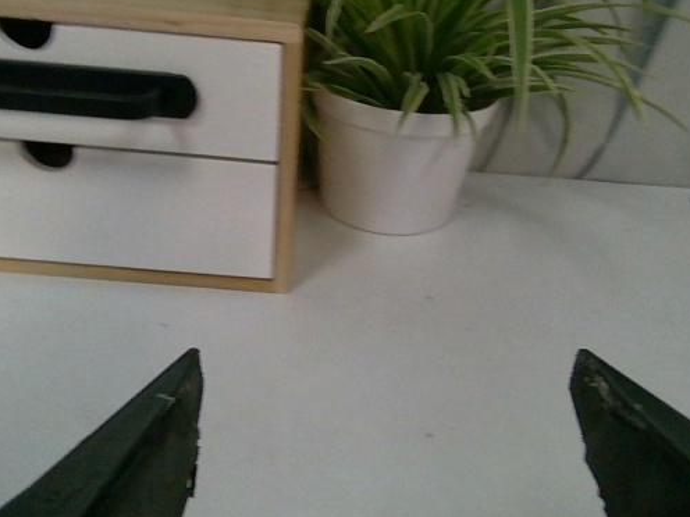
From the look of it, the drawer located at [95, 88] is 33.7 centimetres from the camera.
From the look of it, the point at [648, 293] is 51.3 centimetres from the camera.
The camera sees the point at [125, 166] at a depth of 38.6 centimetres.
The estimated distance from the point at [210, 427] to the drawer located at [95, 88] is 22.3 centimetres.
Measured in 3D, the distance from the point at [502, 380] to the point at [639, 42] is 41.0 centimetres.
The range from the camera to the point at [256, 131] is 37.2 centimetres.
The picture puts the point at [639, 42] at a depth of 57.8 centimetres.
